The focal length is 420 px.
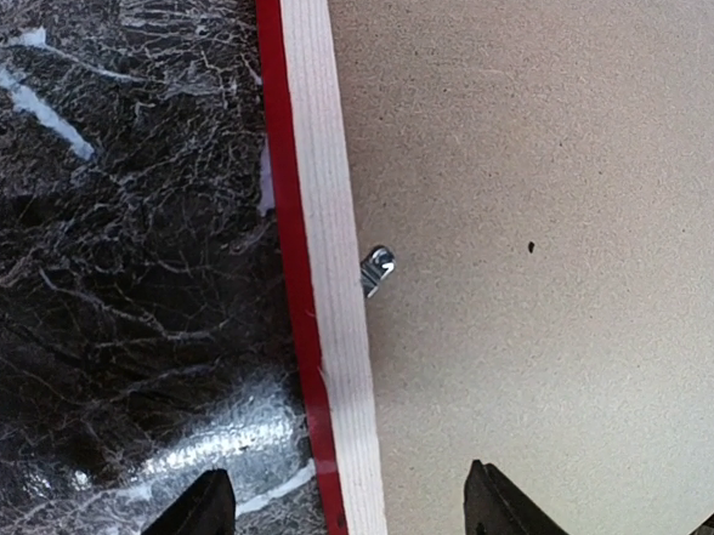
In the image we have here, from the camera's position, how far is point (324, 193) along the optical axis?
0.404 ft

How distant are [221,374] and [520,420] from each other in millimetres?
137

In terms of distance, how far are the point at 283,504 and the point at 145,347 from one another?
0.247ft

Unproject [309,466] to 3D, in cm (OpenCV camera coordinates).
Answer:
(-1.7, 7.1, 13.6)

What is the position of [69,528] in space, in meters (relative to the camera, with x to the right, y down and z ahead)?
(-0.090, 0.083, 0.091)

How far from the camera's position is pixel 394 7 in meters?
0.136

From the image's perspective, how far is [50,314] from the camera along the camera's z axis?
9.0cm

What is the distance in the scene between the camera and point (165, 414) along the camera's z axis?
4.29 inches

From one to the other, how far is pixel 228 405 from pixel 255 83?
0.100 metres

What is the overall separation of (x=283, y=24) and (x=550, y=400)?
196 millimetres

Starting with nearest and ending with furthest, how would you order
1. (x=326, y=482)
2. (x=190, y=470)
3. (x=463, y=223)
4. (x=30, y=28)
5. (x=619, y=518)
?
(x=30, y=28)
(x=190, y=470)
(x=326, y=482)
(x=463, y=223)
(x=619, y=518)

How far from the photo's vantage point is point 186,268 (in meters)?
0.111

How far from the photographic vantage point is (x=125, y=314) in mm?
102

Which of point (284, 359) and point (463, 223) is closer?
point (284, 359)

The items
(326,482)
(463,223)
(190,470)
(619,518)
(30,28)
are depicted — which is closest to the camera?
(30,28)

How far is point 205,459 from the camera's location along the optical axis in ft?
0.380

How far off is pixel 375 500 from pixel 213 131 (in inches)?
5.36

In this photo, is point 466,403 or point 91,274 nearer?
point 91,274

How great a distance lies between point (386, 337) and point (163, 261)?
8.0 centimetres

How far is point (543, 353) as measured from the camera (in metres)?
0.177

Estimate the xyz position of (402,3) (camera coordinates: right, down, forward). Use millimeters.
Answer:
(18, -102, 138)

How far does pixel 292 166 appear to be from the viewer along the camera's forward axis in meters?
0.119

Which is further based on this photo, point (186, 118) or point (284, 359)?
point (284, 359)
